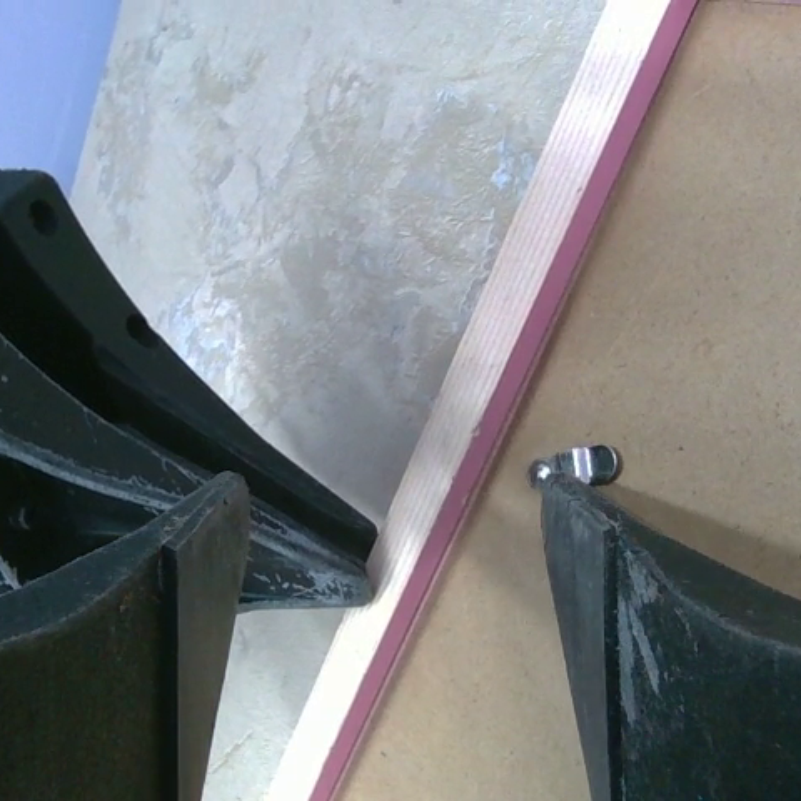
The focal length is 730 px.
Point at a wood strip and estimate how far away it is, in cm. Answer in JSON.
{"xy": [638, 34], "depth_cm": 14.2}
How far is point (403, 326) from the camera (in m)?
0.212
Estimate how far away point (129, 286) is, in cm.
37.1
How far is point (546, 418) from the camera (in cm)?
15.8
